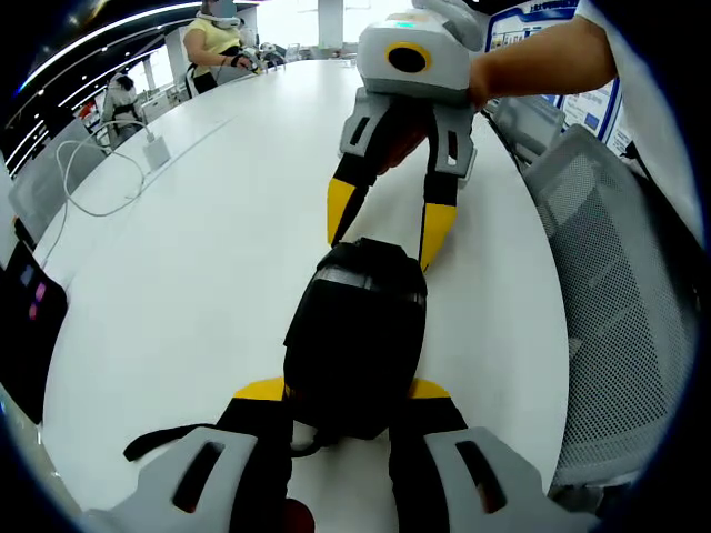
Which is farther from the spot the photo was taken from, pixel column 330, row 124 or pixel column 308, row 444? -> pixel column 330, row 124
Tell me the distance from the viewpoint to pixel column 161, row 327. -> approximately 149 mm
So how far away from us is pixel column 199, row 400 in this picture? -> approximately 123 mm
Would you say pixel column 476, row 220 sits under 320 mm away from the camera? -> yes
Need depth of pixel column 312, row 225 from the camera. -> approximately 212 mm
